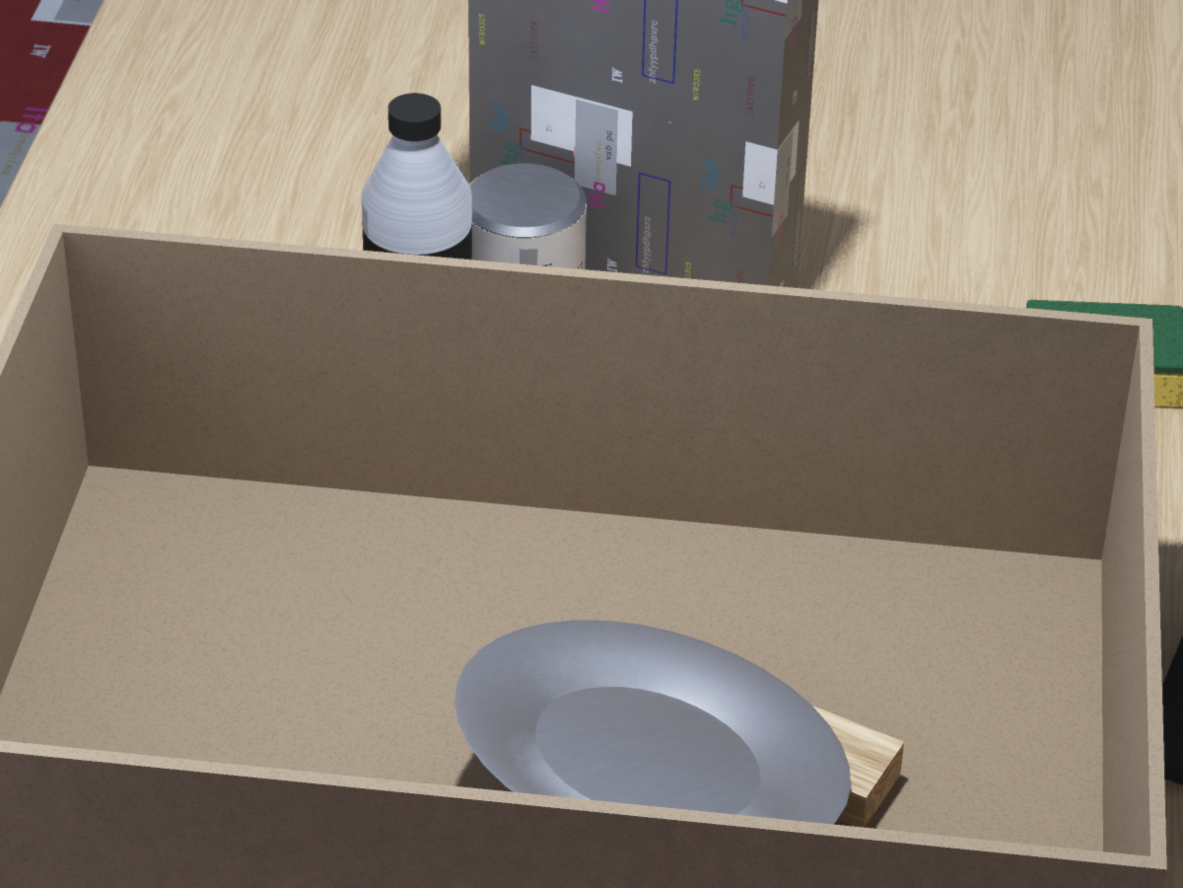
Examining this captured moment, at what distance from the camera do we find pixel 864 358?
1704 millimetres

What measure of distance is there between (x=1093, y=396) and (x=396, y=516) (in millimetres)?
401

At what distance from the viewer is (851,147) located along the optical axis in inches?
82.49

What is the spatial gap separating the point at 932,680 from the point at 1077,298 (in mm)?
371

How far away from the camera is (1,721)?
165.9cm

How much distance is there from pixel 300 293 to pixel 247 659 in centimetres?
20.3

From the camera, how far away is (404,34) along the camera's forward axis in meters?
2.19

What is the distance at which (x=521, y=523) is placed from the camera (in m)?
1.79

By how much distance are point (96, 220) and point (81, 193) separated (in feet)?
0.11

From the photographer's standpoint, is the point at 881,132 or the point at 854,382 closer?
the point at 854,382

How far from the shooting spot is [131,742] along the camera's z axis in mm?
1649

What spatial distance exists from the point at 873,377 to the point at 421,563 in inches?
10.84

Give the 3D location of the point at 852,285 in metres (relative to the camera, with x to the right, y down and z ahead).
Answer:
(0.165, -0.100, 1.976)

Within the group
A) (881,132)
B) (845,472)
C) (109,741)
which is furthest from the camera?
(881,132)

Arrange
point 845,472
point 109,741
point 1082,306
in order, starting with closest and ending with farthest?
point 109,741 → point 845,472 → point 1082,306

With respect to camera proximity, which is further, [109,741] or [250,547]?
[250,547]

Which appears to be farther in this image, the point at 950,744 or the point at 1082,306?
the point at 1082,306

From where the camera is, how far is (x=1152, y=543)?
1.53 m

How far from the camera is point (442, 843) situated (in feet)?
4.63

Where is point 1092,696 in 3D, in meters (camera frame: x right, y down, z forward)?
(0.270, 0.136, 1.689)

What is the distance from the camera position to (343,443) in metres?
1.79

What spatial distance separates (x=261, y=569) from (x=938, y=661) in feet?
1.25

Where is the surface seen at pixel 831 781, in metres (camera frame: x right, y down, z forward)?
(0.121, 0.171, 1.583)
